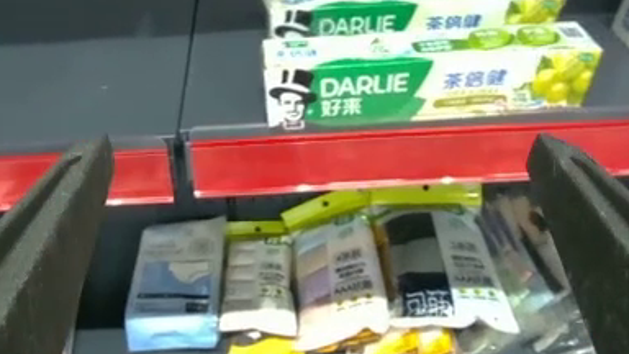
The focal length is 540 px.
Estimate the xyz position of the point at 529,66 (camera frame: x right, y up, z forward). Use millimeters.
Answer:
(144, 75, 366)

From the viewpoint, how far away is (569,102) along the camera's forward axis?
388mm

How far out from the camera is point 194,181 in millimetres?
382

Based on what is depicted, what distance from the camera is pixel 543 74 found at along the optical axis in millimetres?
370

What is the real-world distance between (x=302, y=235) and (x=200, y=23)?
396mm

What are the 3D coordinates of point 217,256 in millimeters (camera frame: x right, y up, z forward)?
(-141, -114, 756)

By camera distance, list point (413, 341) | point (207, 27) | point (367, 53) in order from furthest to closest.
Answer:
point (413, 341) → point (207, 27) → point (367, 53)

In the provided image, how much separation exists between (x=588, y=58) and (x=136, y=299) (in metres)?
0.605

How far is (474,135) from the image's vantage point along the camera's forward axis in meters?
0.384

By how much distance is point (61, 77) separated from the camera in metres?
0.418

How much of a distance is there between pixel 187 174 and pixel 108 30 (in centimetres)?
18.0

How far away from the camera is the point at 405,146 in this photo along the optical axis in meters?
0.385

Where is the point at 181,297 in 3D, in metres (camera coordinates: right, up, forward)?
(-0.185, -0.166, 0.723)

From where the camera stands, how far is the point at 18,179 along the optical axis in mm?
357

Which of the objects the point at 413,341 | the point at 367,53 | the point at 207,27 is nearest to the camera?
the point at 367,53

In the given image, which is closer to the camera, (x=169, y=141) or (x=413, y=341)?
(x=169, y=141)

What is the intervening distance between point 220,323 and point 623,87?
54.9cm

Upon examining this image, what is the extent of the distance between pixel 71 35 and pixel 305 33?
0.218 meters

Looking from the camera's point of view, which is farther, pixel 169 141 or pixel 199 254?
pixel 199 254

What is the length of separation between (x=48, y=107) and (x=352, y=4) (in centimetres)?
24.6

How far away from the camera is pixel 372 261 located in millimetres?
711

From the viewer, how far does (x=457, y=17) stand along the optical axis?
419 mm
